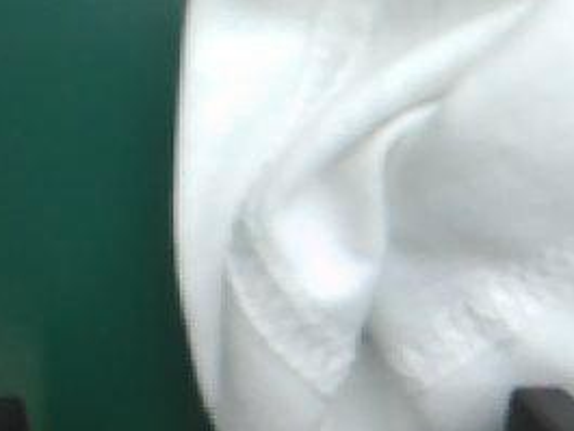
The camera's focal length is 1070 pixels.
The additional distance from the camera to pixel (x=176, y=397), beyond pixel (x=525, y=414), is 0.028 meters.
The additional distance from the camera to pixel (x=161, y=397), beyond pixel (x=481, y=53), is 0.025 meters.
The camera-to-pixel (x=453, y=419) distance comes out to 0.124 meters.
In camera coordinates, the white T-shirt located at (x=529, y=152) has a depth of 0.110 meters.
